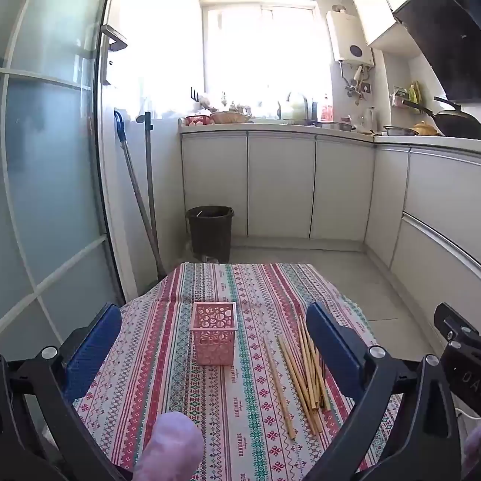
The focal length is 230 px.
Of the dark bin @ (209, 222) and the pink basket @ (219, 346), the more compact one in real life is the pink basket.
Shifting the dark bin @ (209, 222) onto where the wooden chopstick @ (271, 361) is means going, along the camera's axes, 5 in to the right, 13 in down and 30 in back.
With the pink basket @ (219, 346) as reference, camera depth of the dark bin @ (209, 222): farther.
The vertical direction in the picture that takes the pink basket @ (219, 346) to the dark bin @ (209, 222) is up.
